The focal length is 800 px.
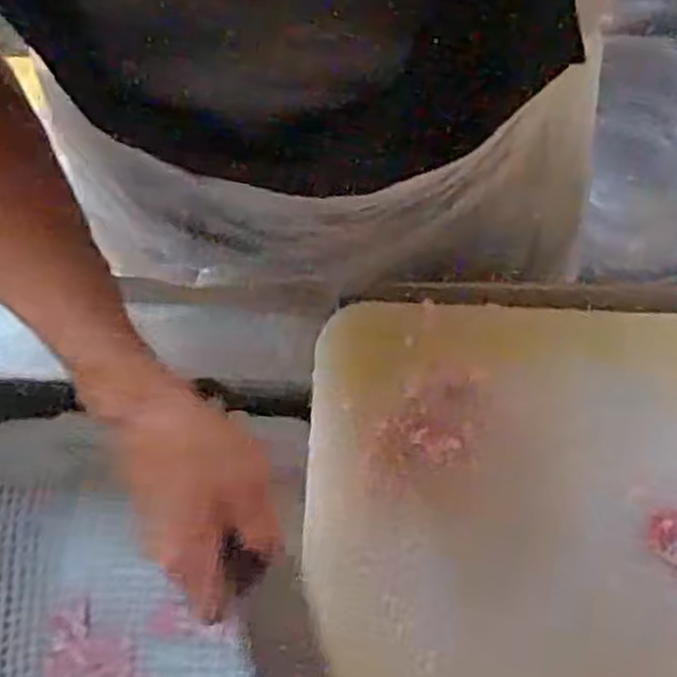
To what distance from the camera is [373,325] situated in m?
0.520

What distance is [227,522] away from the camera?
427mm

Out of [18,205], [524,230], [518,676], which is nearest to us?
[18,205]

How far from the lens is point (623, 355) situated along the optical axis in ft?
1.659

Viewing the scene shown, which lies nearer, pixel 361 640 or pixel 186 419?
pixel 186 419

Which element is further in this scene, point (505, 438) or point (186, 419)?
point (505, 438)

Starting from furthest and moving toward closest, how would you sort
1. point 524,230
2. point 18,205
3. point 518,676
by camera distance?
point 524,230, point 518,676, point 18,205

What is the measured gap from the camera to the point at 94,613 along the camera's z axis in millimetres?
873

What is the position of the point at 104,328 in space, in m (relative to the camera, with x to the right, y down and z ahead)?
(-0.115, -0.006, 0.419)

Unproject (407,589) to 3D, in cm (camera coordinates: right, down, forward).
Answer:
(4.5, 15.5, 49.7)

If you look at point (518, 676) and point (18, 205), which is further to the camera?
point (518, 676)

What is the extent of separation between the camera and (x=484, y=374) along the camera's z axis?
0.515 metres

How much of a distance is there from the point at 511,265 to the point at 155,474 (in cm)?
27.5

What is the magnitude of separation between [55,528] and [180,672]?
0.198 m

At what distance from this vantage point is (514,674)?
1.571ft

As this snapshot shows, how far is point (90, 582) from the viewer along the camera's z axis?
2.892 feet

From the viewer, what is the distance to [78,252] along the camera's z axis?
16.59 inches

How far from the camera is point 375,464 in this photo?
513 millimetres

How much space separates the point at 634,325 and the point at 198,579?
1.000 feet

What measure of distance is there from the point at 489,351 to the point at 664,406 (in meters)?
0.118

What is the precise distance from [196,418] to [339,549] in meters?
0.141

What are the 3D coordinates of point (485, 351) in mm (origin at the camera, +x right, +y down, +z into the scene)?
(99, 9, 515)

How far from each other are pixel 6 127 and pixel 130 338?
122 mm
